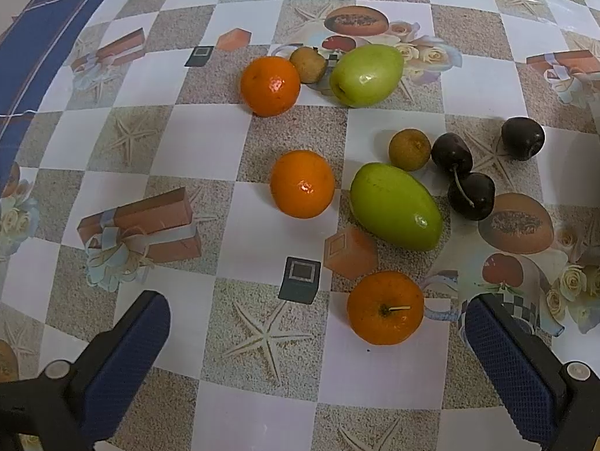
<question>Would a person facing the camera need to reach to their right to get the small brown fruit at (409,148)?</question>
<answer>no</answer>
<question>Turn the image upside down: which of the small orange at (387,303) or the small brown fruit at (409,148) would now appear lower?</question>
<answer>the small brown fruit</answer>
